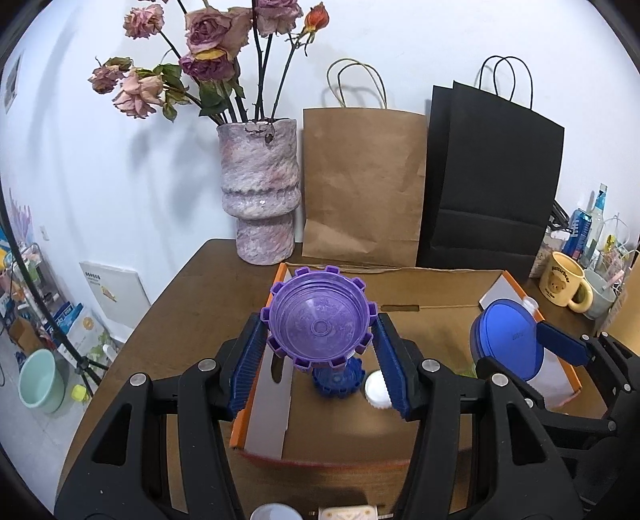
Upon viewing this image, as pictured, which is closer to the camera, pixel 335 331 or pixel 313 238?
pixel 335 331

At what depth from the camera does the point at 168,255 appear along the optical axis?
57.6 centimetres

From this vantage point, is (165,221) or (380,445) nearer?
(380,445)

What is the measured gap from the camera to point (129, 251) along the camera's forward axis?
591 mm

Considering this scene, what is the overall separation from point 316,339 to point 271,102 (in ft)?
1.360

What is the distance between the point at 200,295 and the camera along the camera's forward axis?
348 mm

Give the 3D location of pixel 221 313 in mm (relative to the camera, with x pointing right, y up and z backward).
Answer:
(-135, -83, -318)

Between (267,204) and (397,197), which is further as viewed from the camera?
(397,197)

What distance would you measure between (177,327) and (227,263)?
0.165m

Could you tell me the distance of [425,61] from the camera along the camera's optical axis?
0.301 m

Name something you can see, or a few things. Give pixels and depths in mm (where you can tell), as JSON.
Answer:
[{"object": "white wall", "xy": [100, 160]}, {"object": "flowers", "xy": [208, 68], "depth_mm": 196}]

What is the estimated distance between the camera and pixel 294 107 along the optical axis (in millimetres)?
378

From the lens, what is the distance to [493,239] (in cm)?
34.4

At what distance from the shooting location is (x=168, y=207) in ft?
1.649

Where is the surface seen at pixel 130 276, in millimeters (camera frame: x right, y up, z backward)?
(-616, -75, -633)

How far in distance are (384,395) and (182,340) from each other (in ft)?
0.819

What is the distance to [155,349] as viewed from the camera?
248 millimetres

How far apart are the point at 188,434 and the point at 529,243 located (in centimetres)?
52.1
